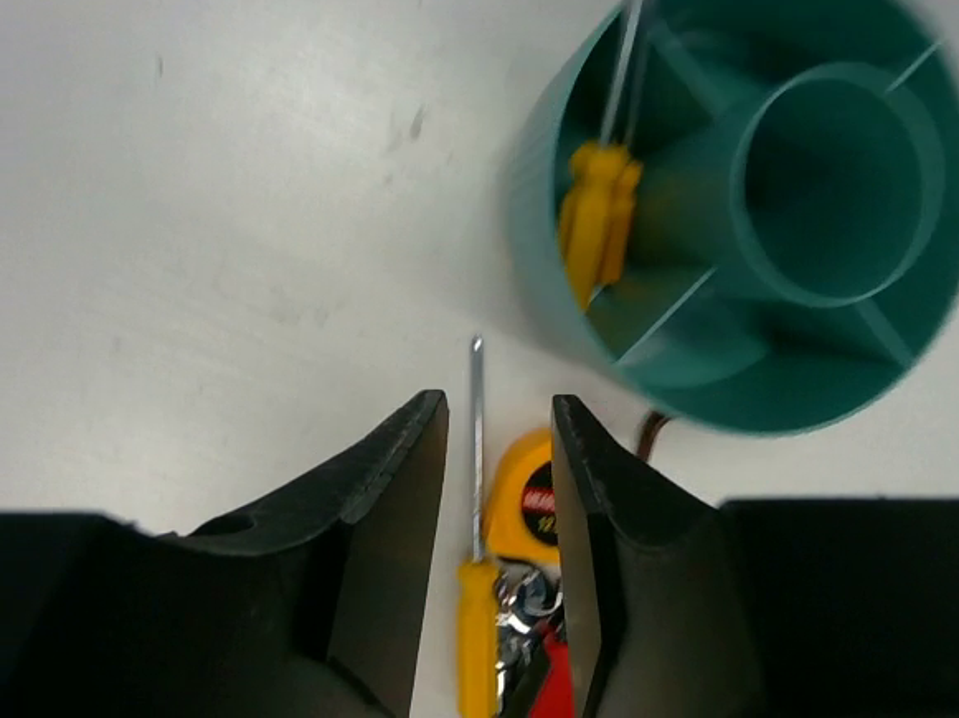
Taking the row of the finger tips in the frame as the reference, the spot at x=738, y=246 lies above it.
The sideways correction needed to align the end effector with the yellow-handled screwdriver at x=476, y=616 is 0.014 m left.
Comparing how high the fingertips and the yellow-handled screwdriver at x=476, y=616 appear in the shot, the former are higher.
